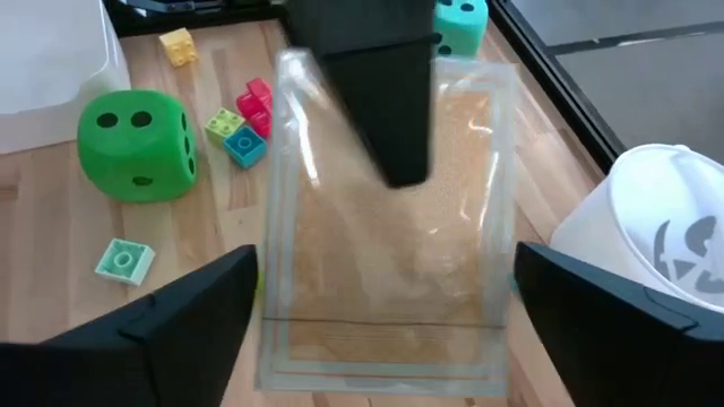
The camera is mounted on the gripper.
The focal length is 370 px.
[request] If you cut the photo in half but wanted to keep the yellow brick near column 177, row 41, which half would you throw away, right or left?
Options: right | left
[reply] right
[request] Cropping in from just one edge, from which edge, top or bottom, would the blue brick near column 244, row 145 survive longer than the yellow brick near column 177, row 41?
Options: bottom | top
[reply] top
